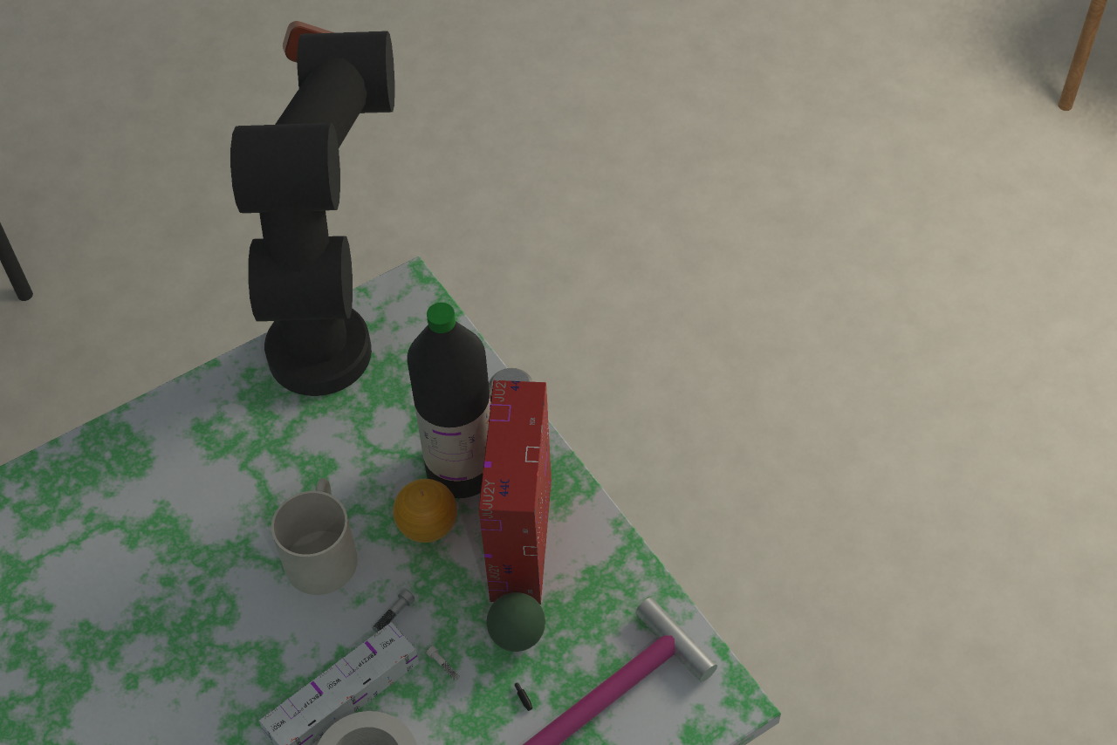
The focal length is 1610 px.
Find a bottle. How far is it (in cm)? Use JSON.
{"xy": [450, 400], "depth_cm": 179.5}
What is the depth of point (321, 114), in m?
1.919
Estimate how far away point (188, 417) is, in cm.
204.3
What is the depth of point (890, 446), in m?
2.751
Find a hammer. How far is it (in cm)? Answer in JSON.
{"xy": [632, 673], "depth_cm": 179.6}
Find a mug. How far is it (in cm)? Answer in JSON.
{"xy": [312, 534], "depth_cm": 193.4}
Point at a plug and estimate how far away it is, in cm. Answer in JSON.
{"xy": [524, 697], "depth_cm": 180.0}
